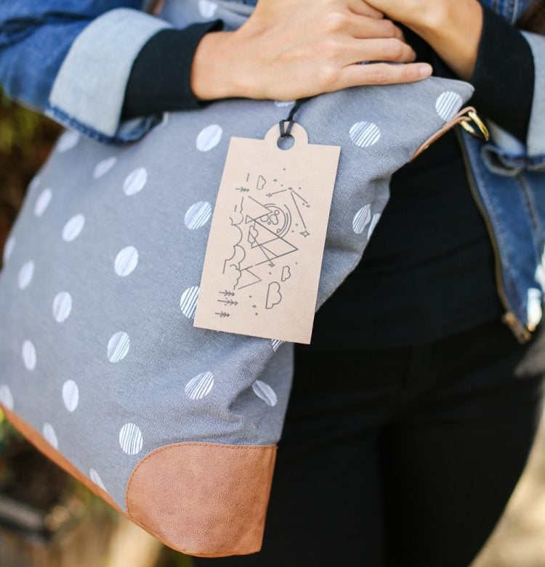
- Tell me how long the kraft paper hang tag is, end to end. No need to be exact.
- Judging from the image, the kraft paper hang tag is about 0.14 m long.
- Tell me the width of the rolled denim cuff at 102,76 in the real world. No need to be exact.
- The real-world width of the rolled denim cuff at 102,76 is close to 0.10 m.
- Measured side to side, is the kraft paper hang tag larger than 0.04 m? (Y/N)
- Y
